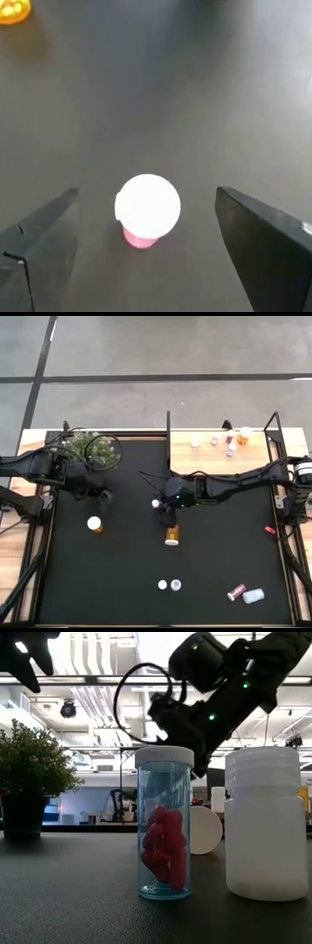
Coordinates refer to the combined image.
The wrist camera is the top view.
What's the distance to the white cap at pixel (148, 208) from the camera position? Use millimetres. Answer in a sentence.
The white cap at pixel (148, 208) appears at a camera distance of 117 millimetres.

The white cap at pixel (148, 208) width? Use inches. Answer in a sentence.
The estimated width of the white cap at pixel (148, 208) is 1.1 inches.

